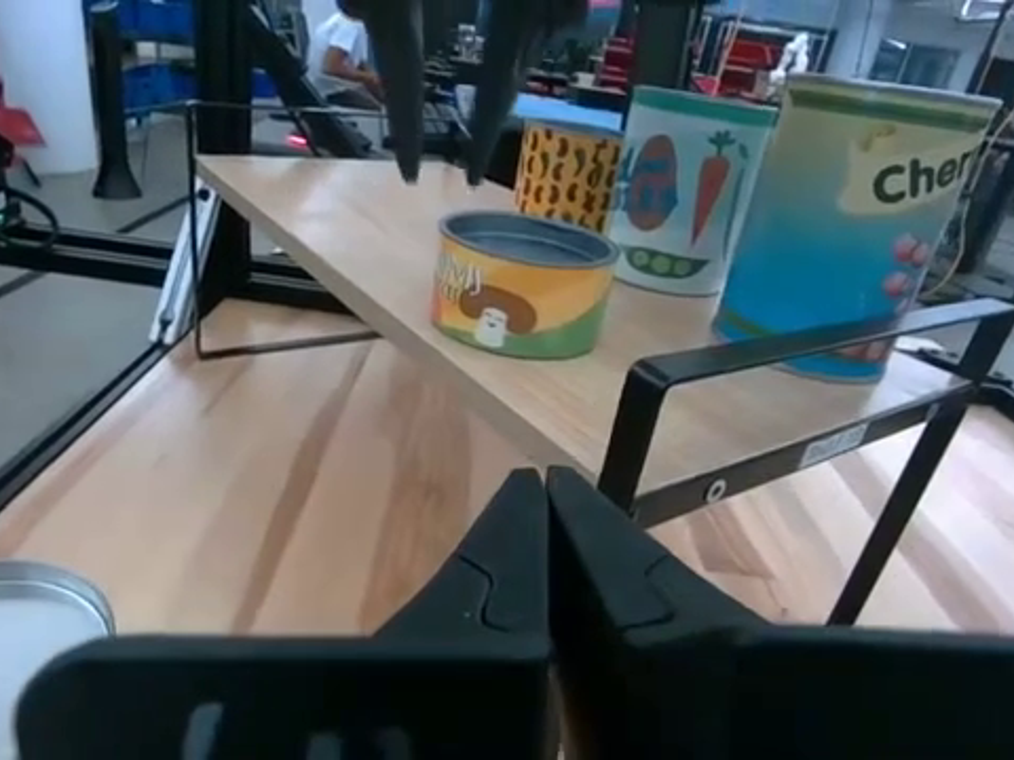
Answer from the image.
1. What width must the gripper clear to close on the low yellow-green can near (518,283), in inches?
~2.3 inches
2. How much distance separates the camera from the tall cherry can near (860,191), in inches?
~8.8 inches
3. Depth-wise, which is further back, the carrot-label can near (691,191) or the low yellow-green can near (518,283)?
The carrot-label can
